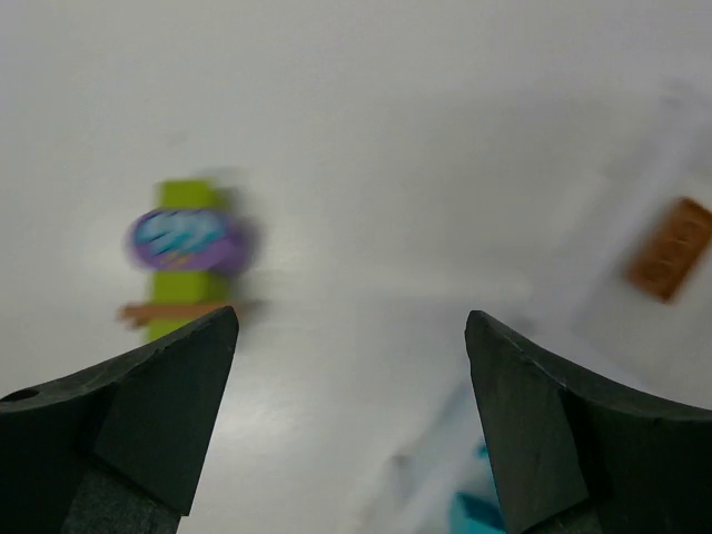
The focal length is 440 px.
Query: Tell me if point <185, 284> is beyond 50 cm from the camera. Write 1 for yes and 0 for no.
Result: 0
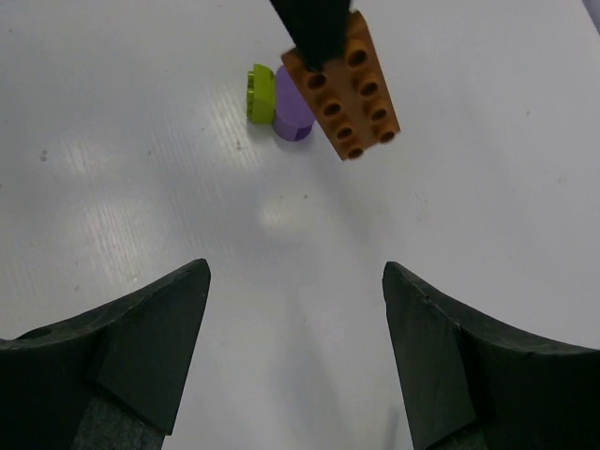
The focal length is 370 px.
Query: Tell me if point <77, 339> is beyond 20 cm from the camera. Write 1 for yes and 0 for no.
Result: 0
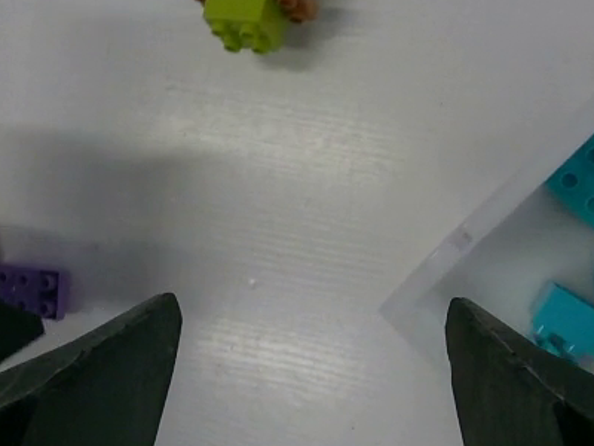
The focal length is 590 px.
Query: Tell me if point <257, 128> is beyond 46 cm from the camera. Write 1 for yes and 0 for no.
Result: 0
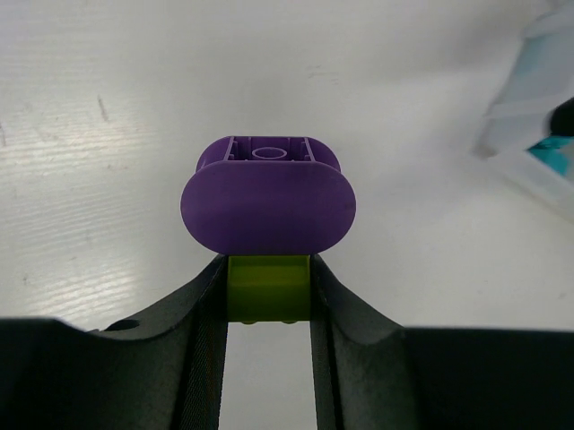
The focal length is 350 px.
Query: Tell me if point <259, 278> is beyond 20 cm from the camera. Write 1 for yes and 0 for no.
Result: 0
